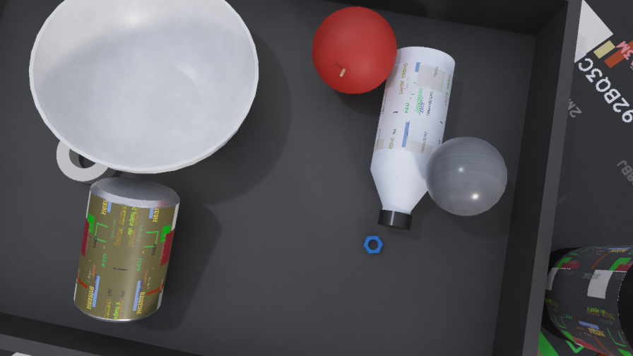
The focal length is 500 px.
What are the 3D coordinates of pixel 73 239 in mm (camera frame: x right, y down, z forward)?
(-242, 62, 501)

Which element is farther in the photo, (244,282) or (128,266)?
(244,282)

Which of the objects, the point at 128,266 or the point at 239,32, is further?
the point at 239,32

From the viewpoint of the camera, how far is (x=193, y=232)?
0.50m

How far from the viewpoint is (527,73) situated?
0.51 meters

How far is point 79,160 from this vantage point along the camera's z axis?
514 mm

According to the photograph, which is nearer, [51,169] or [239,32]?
[239,32]

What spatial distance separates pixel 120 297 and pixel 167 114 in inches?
7.24

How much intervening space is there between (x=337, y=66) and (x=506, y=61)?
19.3 centimetres

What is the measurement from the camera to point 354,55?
0.43m

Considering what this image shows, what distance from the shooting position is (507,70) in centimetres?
51.4

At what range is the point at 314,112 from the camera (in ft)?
1.69

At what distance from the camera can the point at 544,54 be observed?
48.4cm

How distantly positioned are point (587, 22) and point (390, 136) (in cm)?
25.8

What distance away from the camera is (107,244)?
408mm

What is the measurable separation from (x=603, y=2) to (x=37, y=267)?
63.7 centimetres

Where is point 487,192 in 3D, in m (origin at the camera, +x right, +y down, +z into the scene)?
(0.134, 0.011, 0.395)

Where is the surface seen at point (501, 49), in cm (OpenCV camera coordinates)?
(19.0, -13.3, 51.8)

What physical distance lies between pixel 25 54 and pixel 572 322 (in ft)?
1.91

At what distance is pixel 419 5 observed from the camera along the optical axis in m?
0.51

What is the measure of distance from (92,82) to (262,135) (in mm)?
172

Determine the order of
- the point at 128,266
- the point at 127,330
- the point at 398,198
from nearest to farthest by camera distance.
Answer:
the point at 128,266
the point at 398,198
the point at 127,330

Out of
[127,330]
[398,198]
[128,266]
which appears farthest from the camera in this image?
[127,330]
